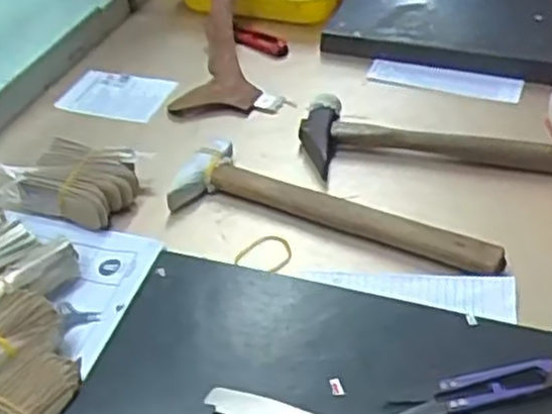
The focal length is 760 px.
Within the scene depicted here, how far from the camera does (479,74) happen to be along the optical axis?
721 millimetres

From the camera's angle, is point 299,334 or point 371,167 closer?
point 299,334

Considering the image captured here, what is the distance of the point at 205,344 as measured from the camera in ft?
1.505

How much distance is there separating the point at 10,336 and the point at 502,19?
0.597 m

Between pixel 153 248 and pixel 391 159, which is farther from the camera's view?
pixel 391 159

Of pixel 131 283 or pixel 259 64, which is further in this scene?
pixel 259 64

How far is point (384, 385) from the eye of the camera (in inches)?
16.87

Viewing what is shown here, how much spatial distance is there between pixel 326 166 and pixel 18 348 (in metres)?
0.269

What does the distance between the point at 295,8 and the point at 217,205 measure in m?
0.304

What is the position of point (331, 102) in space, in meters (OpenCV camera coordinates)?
(0.048, -0.090, 0.653)

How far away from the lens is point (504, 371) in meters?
0.429

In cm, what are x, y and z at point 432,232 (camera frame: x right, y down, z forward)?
(11.1, 1.8, 53.7)

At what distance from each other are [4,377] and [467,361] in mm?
263

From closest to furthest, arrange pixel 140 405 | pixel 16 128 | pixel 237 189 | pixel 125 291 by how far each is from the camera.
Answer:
1. pixel 140 405
2. pixel 125 291
3. pixel 237 189
4. pixel 16 128

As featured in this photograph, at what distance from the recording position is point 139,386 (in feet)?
1.439

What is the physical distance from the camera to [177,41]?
2.719 ft

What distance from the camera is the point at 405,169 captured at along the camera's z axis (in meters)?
0.617

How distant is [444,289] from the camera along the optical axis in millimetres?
507

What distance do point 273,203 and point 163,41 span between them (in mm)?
328

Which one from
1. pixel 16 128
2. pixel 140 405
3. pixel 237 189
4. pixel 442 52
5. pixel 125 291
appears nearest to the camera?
pixel 140 405

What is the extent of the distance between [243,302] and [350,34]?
1.204ft

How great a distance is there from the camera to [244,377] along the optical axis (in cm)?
43.4

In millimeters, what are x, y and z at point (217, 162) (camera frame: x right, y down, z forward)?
(-46, -36, 601)
